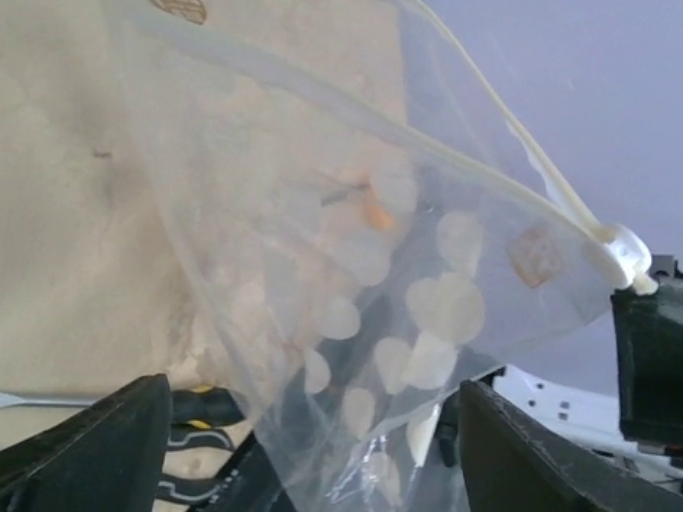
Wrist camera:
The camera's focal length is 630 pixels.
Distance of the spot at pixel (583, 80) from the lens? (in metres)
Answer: 0.690 metres
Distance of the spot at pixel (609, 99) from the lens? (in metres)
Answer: 0.686 metres
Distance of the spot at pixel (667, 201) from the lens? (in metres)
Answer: 0.709 metres
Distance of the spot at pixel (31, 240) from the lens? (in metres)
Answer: 0.313 metres
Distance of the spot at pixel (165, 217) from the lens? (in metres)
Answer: 0.384 metres
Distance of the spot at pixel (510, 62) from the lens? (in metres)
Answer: 0.716 metres
